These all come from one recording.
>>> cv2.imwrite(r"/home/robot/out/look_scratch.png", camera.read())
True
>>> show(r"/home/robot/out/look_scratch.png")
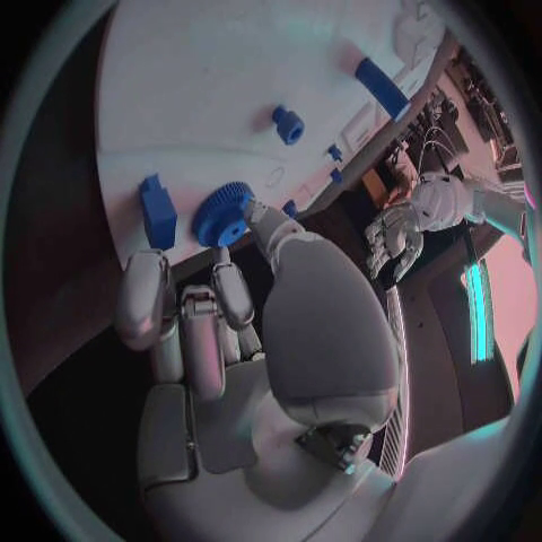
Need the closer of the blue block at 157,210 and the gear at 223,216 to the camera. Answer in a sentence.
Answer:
It's the blue block.
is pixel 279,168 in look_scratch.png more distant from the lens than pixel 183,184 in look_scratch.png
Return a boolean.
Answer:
true
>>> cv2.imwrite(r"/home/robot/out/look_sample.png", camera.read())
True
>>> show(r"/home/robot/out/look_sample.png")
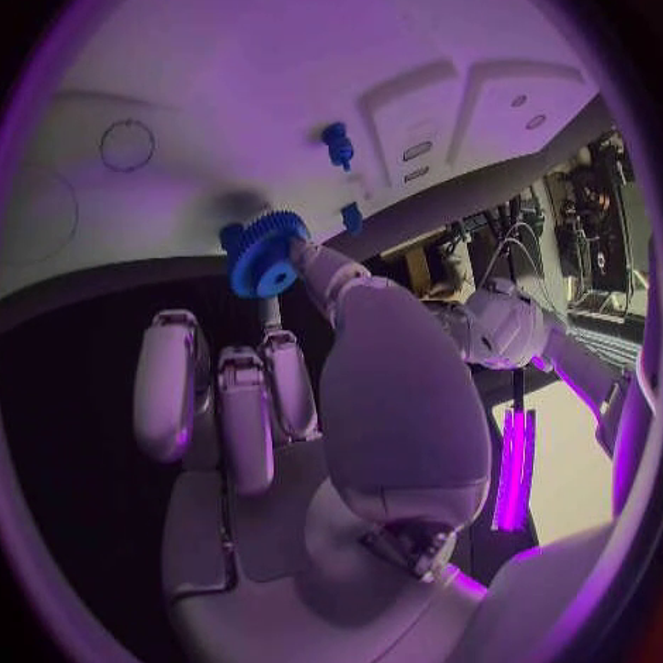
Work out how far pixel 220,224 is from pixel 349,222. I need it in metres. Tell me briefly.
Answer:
Around 0.130 meters, point to point.
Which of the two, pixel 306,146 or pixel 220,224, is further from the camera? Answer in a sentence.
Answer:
That would be pixel 220,224.
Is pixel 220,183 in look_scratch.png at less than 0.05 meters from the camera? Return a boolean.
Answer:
false
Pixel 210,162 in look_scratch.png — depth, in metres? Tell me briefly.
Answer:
0.070 meters, roughly.
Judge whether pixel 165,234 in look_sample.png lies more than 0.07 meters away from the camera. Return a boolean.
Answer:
true
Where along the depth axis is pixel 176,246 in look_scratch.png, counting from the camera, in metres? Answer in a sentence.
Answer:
It's 0.119 meters away.
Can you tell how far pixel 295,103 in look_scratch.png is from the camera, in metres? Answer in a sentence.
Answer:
Pixel 295,103 in look_scratch.png sits about 0.065 meters away.
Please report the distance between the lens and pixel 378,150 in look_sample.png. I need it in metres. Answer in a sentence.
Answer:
That's 0.109 meters.
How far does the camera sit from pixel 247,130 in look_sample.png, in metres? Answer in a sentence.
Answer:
The depth is 0.062 meters.
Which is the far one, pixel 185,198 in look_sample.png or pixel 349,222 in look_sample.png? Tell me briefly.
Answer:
pixel 349,222 in look_sample.png
